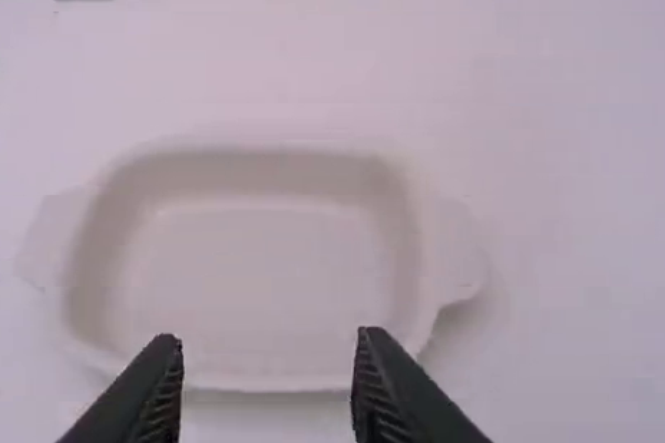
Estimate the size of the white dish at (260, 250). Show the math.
Physical size: about 23.2 cm
Edge pixels: (25, 266), (480, 266)
Apparent size = 480 - 25 = 455 px
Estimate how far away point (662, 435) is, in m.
0.25
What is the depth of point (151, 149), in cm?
33.8
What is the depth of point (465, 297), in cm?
26.2
